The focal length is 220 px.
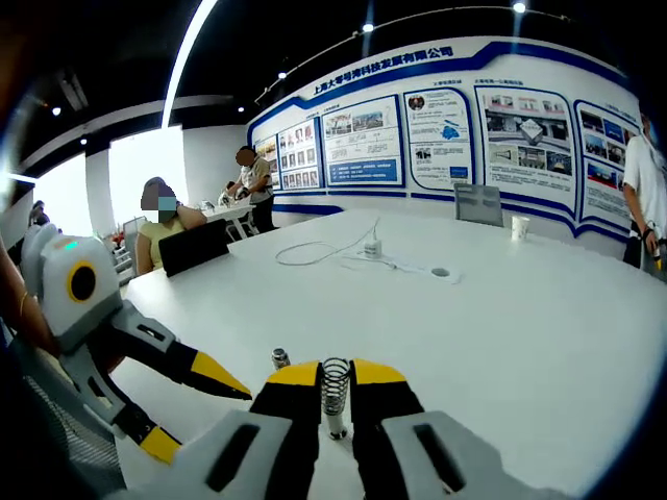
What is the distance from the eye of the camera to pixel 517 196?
1398mm

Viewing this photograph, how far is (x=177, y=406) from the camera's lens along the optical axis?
14.9cm

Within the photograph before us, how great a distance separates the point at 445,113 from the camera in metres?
1.57

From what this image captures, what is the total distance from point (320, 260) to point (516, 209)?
1.93 metres

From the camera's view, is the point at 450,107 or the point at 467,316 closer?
the point at 467,316

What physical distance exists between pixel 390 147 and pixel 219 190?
3616 mm

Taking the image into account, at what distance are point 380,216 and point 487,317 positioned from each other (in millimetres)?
809

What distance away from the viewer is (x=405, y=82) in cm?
166.7

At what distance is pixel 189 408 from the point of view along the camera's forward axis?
151mm

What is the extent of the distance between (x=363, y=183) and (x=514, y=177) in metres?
1.75

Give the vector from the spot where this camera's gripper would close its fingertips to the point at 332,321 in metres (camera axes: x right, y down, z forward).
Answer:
(-0.011, 0.030, 0.182)

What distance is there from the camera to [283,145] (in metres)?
3.34

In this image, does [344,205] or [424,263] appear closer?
[424,263]

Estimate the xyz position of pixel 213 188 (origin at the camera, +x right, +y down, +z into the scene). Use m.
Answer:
(-2.609, -1.460, 3.907)

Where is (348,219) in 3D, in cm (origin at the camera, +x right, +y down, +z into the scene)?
(5.1, -17.6, 99.6)

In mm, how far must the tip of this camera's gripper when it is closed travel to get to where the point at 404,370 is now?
125

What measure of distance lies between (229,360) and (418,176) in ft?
7.49

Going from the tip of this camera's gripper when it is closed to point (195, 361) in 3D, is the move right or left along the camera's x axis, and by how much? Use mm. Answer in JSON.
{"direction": "left", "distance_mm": 109}

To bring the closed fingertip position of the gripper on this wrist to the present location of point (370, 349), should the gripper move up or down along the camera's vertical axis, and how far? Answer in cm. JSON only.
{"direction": "down", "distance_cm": 5.0}

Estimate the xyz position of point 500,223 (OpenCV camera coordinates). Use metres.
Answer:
(1.323, -0.277, 1.406)

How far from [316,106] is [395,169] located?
1557 mm

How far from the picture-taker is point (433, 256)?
505mm

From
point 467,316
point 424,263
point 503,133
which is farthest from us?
point 503,133

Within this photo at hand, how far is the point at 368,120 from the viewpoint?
2.17 meters

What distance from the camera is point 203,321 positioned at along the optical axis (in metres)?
0.31

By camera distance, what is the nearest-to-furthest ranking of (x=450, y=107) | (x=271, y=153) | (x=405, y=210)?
(x=450, y=107) → (x=405, y=210) → (x=271, y=153)

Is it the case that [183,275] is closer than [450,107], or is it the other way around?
[183,275]
